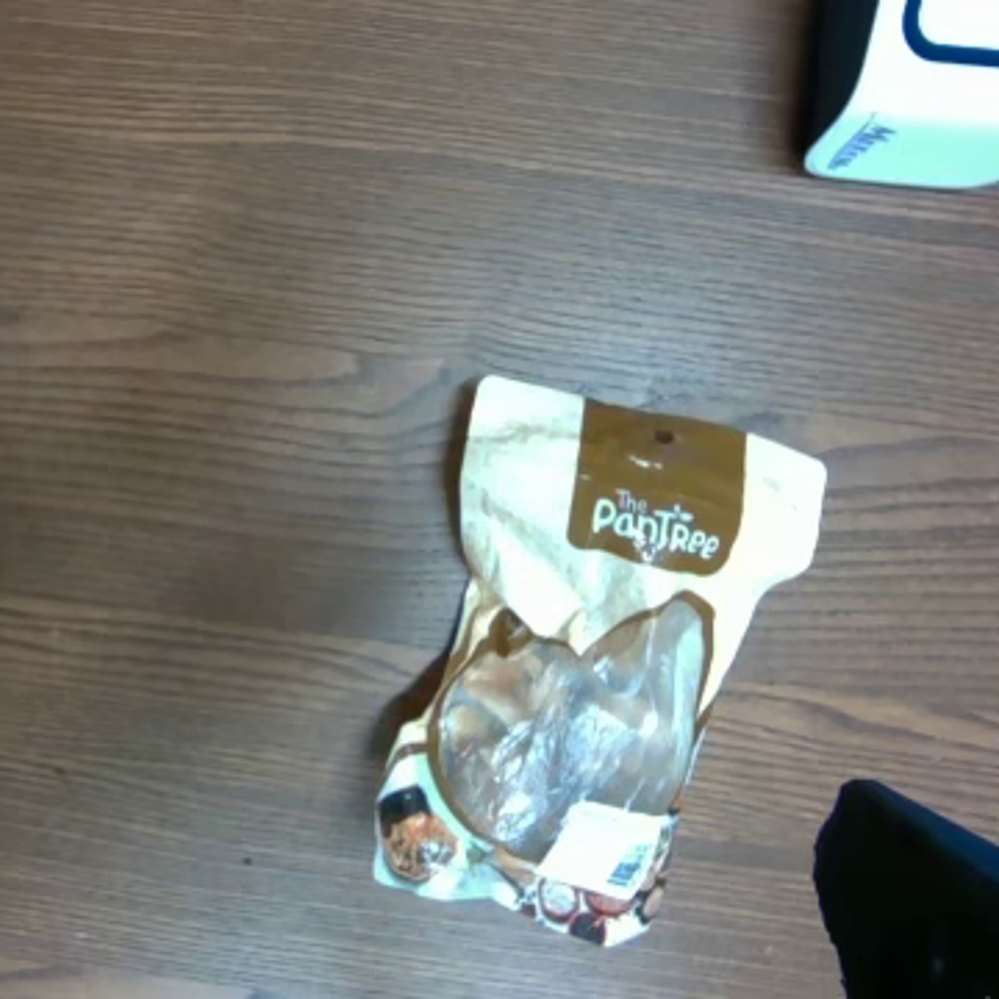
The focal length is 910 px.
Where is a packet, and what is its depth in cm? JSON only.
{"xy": [636, 511], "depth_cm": 35.2}
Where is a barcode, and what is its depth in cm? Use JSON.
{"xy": [631, 864], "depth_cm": 37.2}
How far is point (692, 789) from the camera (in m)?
0.401
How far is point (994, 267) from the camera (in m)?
0.395
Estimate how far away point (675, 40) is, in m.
0.391
